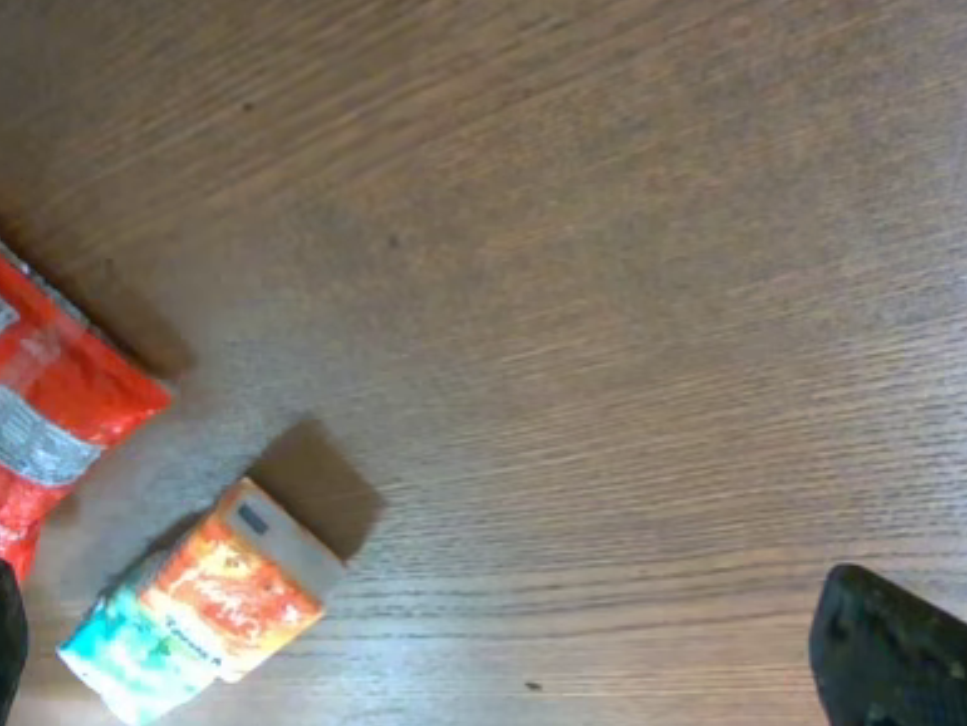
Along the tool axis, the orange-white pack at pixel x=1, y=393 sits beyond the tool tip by 17 centimetres.
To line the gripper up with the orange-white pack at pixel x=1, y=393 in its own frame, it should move 15 centimetres to the left and 7 centimetres down.
